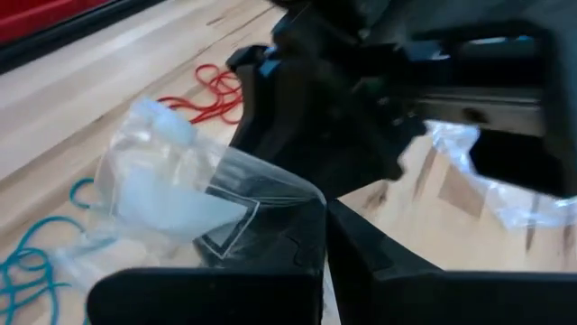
[INFO] depth to the point at (297, 172): 11.9 centimetres.
[INFO] depth to the point at (78, 235): 24.0 centimetres.
[INFO] depth to the point at (221, 205): 11.7 centimetres.
[INFO] depth to the point at (51, 91): 33.5 centimetres.
[INFO] depth to the point at (447, 184): 30.8 centimetres.
[INFO] depth to the point at (316, 184): 12.0 centimetres.
[INFO] distance the point at (297, 172) to the point at (41, 33): 44.4 centimetres.
